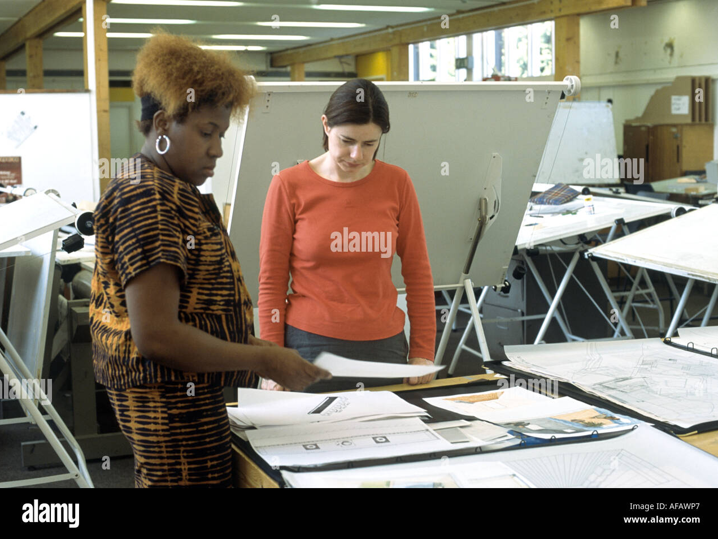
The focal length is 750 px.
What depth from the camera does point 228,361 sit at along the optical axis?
0.97 m

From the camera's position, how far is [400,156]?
95.7 inches

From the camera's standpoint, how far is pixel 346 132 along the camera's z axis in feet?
5.52

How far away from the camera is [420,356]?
1800mm

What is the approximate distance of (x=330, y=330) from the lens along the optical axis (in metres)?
1.72

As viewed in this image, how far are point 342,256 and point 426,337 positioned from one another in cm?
29

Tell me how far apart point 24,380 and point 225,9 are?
25.9ft

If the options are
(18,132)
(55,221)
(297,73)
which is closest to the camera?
(55,221)

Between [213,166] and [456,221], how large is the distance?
1.62m

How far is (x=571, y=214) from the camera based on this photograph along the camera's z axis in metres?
4.52

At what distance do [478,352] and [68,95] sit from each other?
4214 mm

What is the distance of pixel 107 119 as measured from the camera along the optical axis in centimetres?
662

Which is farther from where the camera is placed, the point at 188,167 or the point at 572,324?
the point at 572,324

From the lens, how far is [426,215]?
2540 millimetres

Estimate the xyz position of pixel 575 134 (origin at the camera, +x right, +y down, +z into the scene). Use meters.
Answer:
(2.12, -1.31, 7.29)

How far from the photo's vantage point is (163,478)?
1.05m

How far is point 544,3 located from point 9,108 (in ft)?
18.1

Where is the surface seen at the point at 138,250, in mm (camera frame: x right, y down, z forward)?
(-275, -24, 932)

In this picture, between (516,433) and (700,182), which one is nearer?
(516,433)

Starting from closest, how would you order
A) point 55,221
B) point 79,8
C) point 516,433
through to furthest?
point 516,433
point 55,221
point 79,8

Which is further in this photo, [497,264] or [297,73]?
[297,73]

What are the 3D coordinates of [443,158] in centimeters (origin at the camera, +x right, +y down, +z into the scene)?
(28, -37, 246)

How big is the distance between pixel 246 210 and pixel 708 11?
9197 mm
